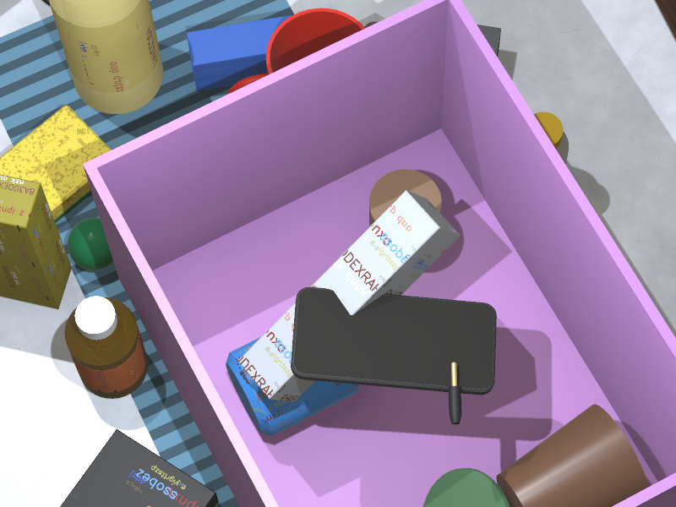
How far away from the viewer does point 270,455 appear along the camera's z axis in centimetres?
162.3

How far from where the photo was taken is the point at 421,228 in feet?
4.89

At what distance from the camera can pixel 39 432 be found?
163.9 centimetres

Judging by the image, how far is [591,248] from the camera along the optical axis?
58.42 inches

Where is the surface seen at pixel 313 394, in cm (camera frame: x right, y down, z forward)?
(-1.9, 10.6, 158.2)

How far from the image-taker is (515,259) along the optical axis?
1.68 metres

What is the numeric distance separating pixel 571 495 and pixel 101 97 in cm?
51.1

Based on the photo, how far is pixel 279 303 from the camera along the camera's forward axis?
167.1 cm

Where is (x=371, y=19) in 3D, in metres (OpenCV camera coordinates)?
(0.028, -0.196, 1.753)

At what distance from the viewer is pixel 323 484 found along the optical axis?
1613 millimetres

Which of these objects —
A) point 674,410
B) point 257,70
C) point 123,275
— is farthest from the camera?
point 257,70

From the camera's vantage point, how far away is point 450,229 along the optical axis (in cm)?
151.6

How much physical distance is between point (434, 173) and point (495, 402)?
0.20 m

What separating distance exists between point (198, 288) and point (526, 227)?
0.880 feet

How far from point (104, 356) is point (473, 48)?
1.176ft

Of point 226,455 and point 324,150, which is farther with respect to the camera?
point 324,150

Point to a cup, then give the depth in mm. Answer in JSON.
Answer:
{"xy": [576, 466], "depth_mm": 1529}

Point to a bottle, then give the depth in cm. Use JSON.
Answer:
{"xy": [106, 347], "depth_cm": 156.6}

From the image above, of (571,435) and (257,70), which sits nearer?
(571,435)
